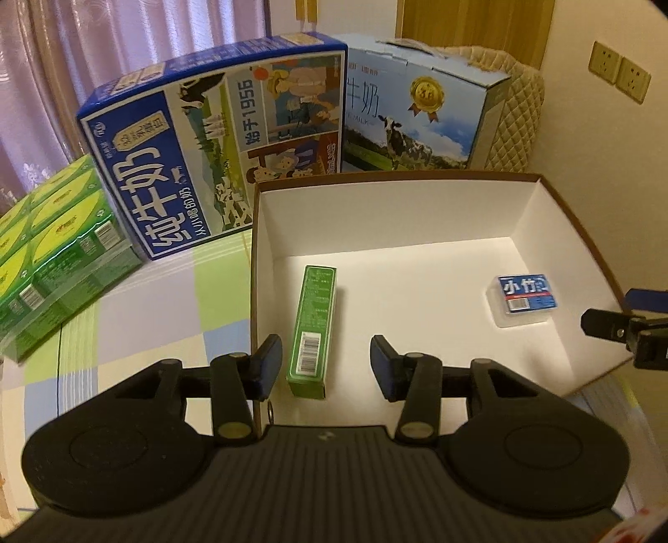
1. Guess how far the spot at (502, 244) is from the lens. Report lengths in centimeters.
39.1cm, roughly.
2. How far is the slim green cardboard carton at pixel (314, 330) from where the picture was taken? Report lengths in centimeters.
Its depth is about 25.8cm.
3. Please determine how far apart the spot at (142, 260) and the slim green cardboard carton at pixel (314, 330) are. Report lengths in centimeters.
It comes to 26.7cm.
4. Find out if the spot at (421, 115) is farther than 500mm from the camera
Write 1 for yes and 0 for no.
0
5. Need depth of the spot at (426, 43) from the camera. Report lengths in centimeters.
43.2cm or so.
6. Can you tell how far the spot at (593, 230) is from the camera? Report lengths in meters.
The spot at (593, 230) sits about 0.619m away.
